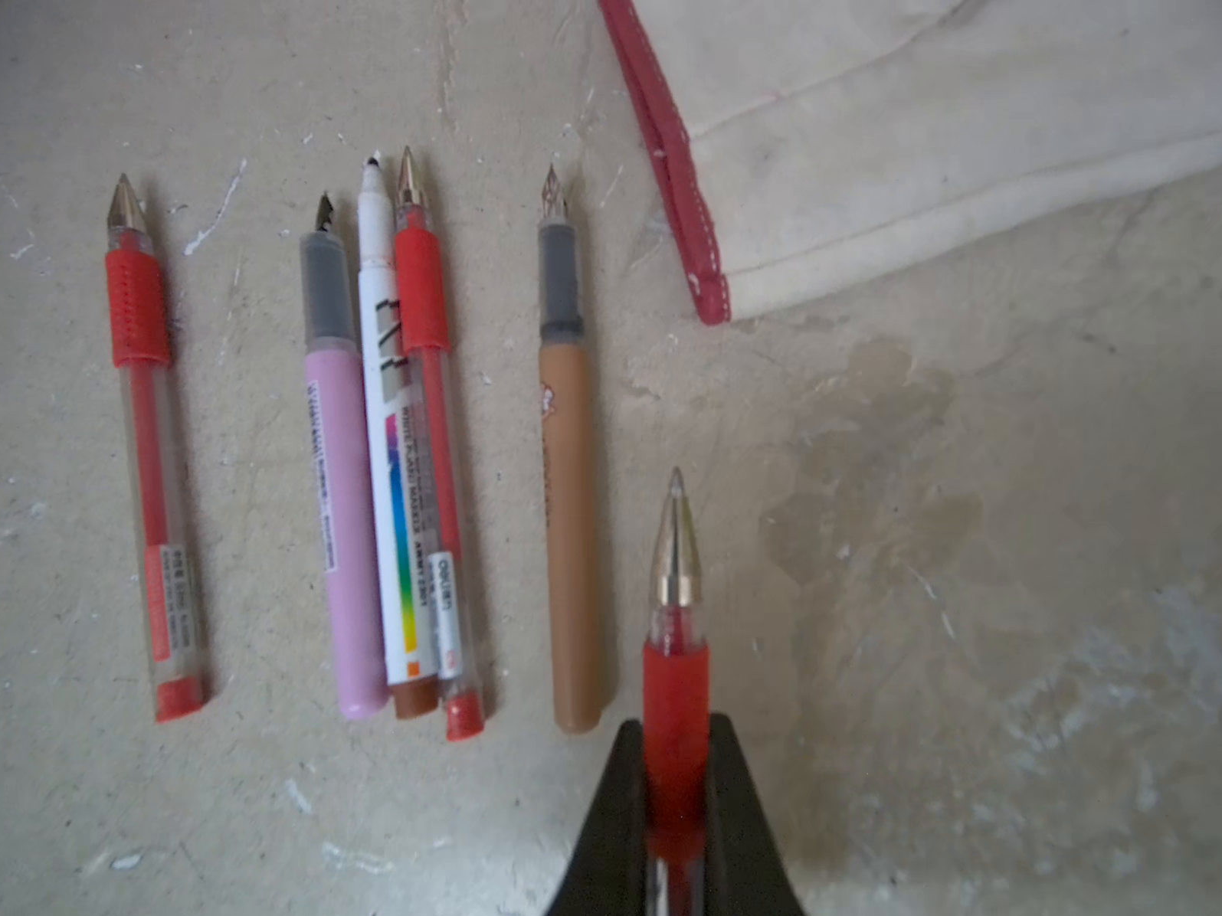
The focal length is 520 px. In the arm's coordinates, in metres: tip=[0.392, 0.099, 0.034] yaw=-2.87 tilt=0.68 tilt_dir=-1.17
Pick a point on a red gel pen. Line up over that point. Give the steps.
Red gel pen: at (673, 676)
Where the gripper would land: (668, 719)
Error right in the picture ≈ 0.005 m
Error up in the picture ≈ 0.016 m
Picture right, in the arm's axes = (cos(yaw), sin(yaw)) = (cos(-2.87), sin(-2.87)) = (-0.963, -0.268)
Picture up, in the arm's axes = (-sin(yaw), cos(yaw)) = (0.268, -0.963)
Move = error right × picture right + error up × picture up = 0.005 × (-0.963, -0.268) + 0.016 × (0.268, -0.963) = (-0.001, -0.017) m
Target = tip + move = (0.392, 0.099) + (-0.001, -0.017) = (0.391, 0.082) m
Distance to move = √((-0.001)² + (-0.017)²) = 0.017 m
Already lined up (within 0.02 m)? 0.017 < 0.02, so yes
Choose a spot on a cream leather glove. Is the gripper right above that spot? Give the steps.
Cream leather glove: at (965, 159)
Where the gripper would land: (668, 719)
Error right in the picture ≈ 0.068 m
Error up in the picture ≈ 0.113 m
Picture right, in the arm's axes = (cos(yaw), sin(yaw)) = (cos(-2.87), sin(-2.87)) = (-0.963, -0.268)
Picture up, in the arm's axes = (-sin(yaw), cos(yaw)) = (0.268, -0.963)
Move = error right × picture right + error up × picture up = 0.068 × (-0.963, -0.268) + 0.113 × (0.268, -0.963) = (-0.035, -0.127) m
Target = tip + move = (0.392, 0.099) + (-0.035, -0.127) = (0.357, -0.028) m
Distance to move = √((-0.035)² + (-0.127)²) = 0.132 m
Lined up (within 0.02 m)? 0.132 ≥ 0.02, so no
